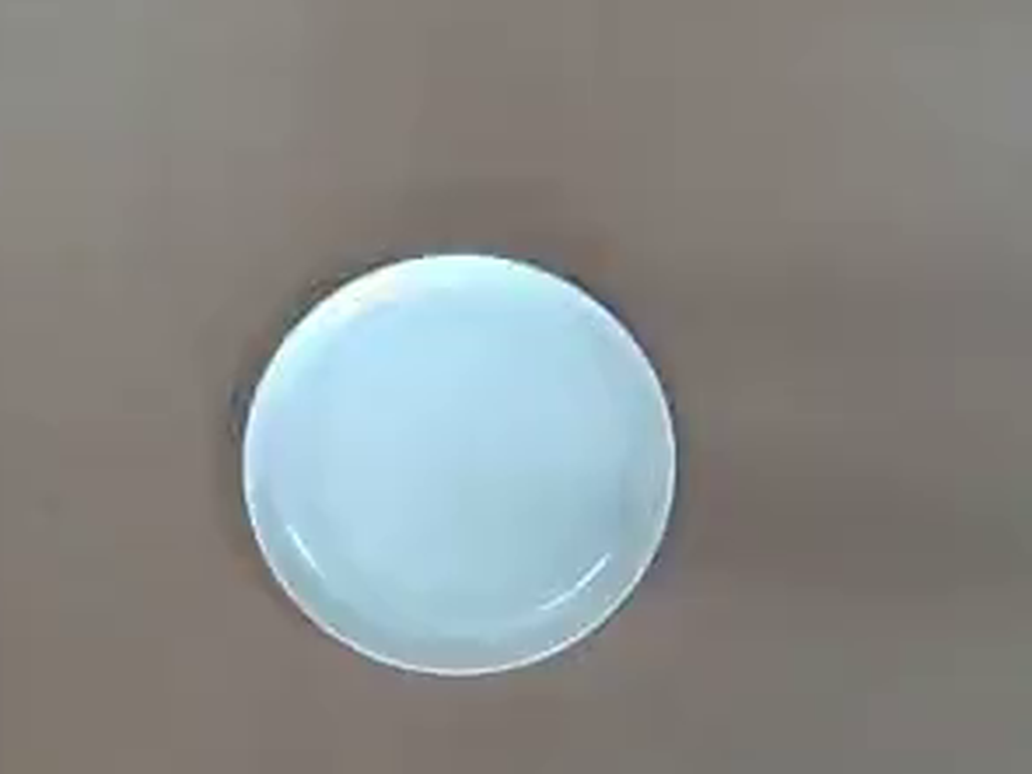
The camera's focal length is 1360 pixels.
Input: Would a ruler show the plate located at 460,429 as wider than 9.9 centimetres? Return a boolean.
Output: true
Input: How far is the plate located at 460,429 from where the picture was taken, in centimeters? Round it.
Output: 59
